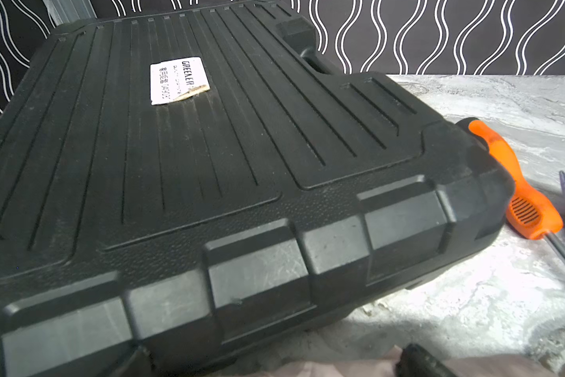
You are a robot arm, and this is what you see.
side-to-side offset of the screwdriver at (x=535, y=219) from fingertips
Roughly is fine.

17 cm right to line up with the screwdriver at (x=535, y=219).

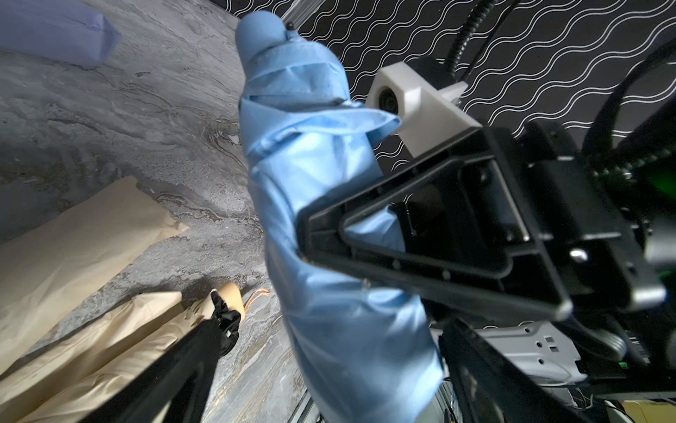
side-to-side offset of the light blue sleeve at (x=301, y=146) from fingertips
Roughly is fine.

1 cm left to line up with the light blue sleeve at (x=301, y=146).

